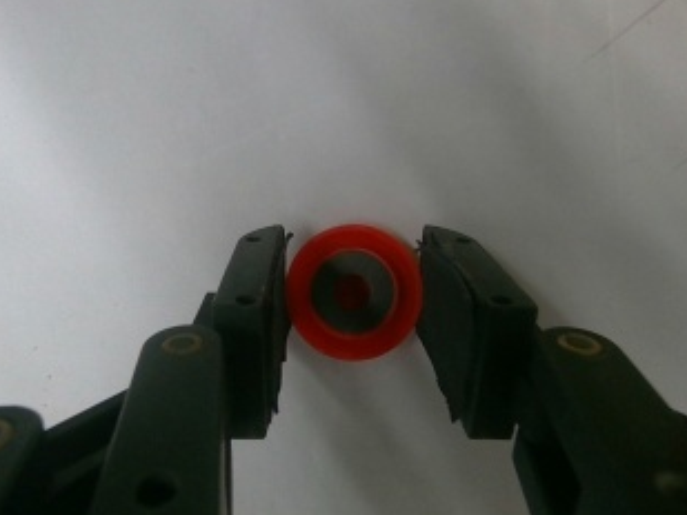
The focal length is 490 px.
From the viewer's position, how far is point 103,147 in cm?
11.3

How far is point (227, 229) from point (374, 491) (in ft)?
0.227

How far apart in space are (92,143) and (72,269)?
0.031 metres

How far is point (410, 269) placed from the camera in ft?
0.297

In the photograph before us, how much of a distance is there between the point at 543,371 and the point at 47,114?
0.121 meters

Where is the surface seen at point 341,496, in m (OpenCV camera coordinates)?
(-0.001, 0.055, 0.111)

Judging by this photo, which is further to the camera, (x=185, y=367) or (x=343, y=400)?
(x=343, y=400)

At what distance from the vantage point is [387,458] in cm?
11.1

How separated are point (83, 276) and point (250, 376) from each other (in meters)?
0.064

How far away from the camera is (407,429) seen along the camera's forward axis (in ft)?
0.365

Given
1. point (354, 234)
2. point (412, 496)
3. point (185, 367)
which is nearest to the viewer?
point (185, 367)

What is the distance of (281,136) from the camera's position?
11.3 centimetres

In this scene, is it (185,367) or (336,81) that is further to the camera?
(336,81)

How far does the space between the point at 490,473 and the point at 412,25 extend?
0.343 feet

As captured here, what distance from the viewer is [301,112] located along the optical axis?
113 millimetres

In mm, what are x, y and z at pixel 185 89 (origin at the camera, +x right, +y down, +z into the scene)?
(-38, -40, 113)

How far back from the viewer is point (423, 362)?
11.1cm

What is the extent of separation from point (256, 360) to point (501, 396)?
0.124ft

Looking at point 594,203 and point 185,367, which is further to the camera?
point 594,203

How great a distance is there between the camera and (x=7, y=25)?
0.373 feet

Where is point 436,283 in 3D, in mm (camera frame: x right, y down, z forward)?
(16, 4, 85)

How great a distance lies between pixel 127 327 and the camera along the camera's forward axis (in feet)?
0.367

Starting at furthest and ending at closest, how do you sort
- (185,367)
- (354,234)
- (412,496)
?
(412,496) → (354,234) → (185,367)
